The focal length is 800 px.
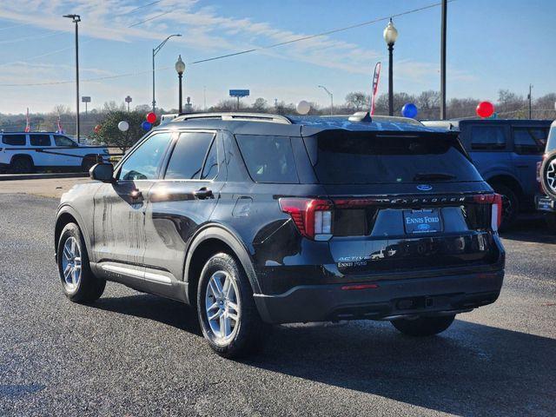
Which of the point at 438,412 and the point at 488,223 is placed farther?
the point at 488,223

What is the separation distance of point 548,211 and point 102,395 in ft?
32.2

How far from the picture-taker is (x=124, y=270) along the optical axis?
7.17m

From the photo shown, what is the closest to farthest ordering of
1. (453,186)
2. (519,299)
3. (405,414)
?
(405,414) → (453,186) → (519,299)

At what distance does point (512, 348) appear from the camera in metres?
6.25

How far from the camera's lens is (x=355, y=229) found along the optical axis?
5324 mm

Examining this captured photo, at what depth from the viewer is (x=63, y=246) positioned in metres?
8.31

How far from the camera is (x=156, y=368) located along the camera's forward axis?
5652mm

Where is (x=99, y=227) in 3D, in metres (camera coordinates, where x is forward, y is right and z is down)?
(7.62, -1.69, 0.18)

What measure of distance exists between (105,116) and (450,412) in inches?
2037

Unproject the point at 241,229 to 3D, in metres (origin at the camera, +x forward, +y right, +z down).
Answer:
(5.64, -0.25, 0.15)

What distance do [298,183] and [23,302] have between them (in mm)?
3830

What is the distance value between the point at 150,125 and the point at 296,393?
32.8 meters

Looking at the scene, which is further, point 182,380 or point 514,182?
point 514,182

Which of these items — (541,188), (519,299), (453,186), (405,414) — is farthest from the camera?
(541,188)

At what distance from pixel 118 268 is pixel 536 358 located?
3.64 metres

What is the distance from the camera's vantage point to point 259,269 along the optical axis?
5.47m

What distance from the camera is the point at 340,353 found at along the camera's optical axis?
20.1 ft

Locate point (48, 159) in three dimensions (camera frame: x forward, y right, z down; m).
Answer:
(36.94, -10.55, -2.25)

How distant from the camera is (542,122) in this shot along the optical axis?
583 inches

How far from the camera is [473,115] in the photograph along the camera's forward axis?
230 feet

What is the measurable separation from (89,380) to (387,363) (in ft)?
6.85

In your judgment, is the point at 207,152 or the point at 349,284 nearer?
the point at 349,284
